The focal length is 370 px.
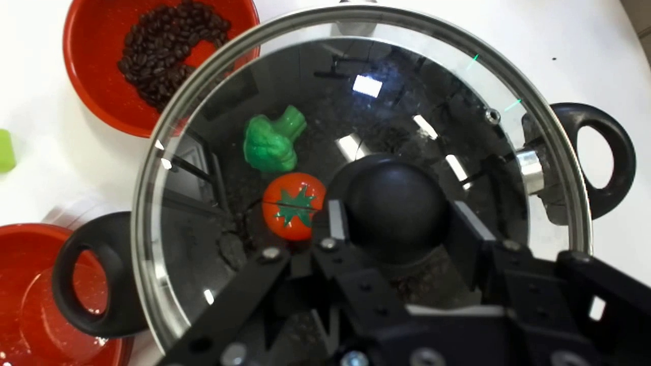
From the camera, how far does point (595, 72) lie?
1.179 feet

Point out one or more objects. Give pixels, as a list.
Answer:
- red tomato [290, 203]

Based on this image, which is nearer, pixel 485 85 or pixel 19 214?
pixel 485 85

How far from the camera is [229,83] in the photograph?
218 mm

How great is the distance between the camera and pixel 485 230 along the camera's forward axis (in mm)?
140

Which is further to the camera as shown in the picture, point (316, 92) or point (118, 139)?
point (118, 139)

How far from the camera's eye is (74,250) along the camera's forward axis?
0.236m

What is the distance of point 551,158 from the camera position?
0.220 meters

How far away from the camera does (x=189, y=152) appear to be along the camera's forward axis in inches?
8.34

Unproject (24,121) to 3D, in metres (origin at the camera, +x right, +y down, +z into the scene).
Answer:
(-0.294, -0.061, 0.365)

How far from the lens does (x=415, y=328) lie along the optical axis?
0.081 m

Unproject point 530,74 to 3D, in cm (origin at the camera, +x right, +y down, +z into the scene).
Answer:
(19.7, -10.5, 35.9)

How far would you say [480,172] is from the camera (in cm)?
22.5

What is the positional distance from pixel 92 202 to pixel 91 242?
12.3cm

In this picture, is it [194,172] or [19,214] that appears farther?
[19,214]

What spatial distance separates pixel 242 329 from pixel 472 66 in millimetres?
207

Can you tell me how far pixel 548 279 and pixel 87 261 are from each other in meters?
0.358

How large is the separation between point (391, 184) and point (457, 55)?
11.5 centimetres
